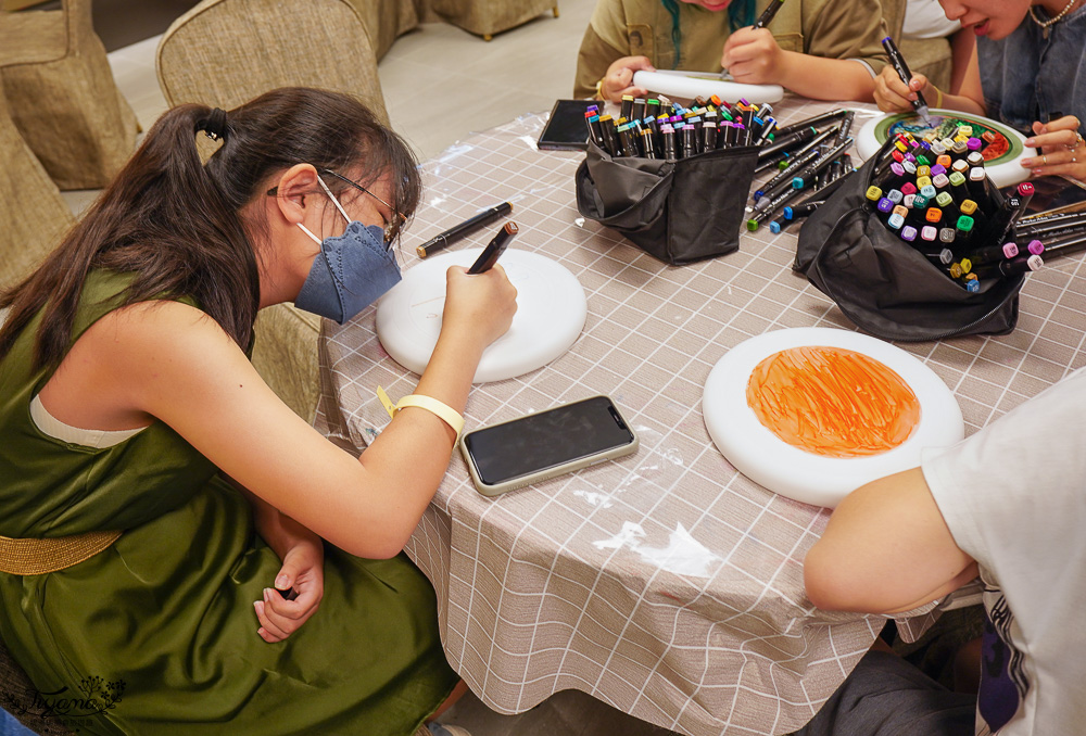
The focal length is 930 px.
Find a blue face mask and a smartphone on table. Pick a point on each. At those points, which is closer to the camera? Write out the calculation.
Blue face mask: at (348, 270), depth ≈ 95.6 cm
Smartphone on table: at (545, 445), depth ≈ 83.0 cm
Comparison: 83.0 < 95.6
Closer to the camera: smartphone on table
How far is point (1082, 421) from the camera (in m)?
0.650
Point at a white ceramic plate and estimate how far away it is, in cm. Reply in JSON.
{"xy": [514, 347], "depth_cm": 92.3}
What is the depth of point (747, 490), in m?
0.798
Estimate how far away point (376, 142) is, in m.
1.020
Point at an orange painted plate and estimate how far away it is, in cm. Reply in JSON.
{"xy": [825, 410], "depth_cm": 82.7}
